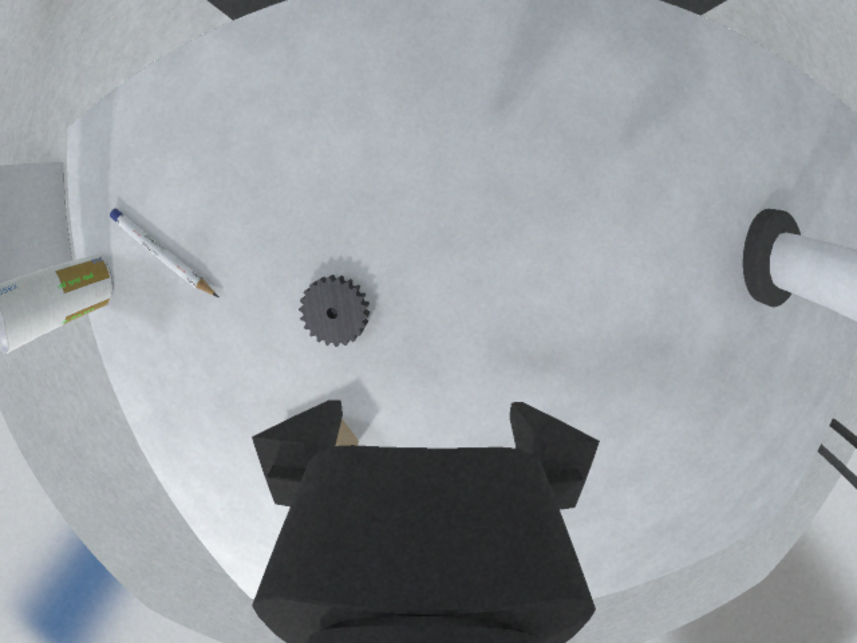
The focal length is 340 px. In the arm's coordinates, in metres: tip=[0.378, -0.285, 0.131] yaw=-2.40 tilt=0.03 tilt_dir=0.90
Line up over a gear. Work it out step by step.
Gear: at (326, 318)
Going straight down, the gripper lands at: (430, 329)
Gap right in the image ≈ -0.069 m
Gap up in the image ≈ 0.009 m
Image right, in the arm's axes = (cos(yaw), sin(yaw)) = (cos(-2.40), sin(-2.40)) = (-0.737, -0.675)
Image up, in the arm's axes = (-sin(yaw), cos(yaw)) = (0.675, -0.737)
Move = gap right × image right + gap up × image up = -0.069 × (-0.737, -0.675) + 0.009 × (0.675, -0.737) = (0.057, 0.040) m
Goal = tip + move = (0.378, -0.285) + (0.057, 0.040) = (0.435, -0.245) m
Distance to move = √(0.057² + 0.040²) = 0.070 m
Lined up before the move (within 0.02 m)? 0.070 ≥ 0.02, so no
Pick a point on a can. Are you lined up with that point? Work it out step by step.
Can: at (60, 303)
Going straight down, the gripper lands at: (430, 329)
Gap right in the image ≈ -0.301 m
Gap up in the image ≈ 0.037 m
Image right, in the arm's axes = (cos(yaw), sin(yaw)) = (cos(-2.40), sin(-2.40)) = (-0.737, -0.675)
Image up, in the arm's axes = (-sin(yaw), cos(yaw)) = (0.675, -0.737)
Move = gap right × image right + gap up × image up = -0.301 × (-0.737, -0.675) + 0.037 × (0.675, -0.737) = (0.247, 0.176) m
Goal = tip + move = (0.378, -0.285) + (0.247, 0.176) = (0.625, -0.109) m
Distance to move = √(0.247² + 0.176²) = 0.303 m
Lined up (within 0.02 m)? 0.303 ≥ 0.02, so no
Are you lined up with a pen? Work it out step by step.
Pen: at (161, 252)
Going straight down, the gripper lands at: (430, 329)
Gap right in the image ≈ -0.213 m
Gap up in the image ≈ 0.061 m
Image right, in the arm's axes = (cos(yaw), sin(yaw)) = (cos(-2.40), sin(-2.40)) = (-0.737, -0.675)
Image up, in the arm's axes = (-sin(yaw), cos(yaw)) = (0.675, -0.737)
Move = gap right × image right + gap up × image up = -0.213 × (-0.737, -0.675) + 0.061 × (0.675, -0.737) = (0.198, 0.099) m
Goal = tip + move = (0.378, -0.285) + (0.198, 0.099) = (0.576, -0.186) m
Distance to move = √(0.198² + 0.099²) = 0.221 m
Lined up (within 0.02 m)? 0.221 ≥ 0.02, so no
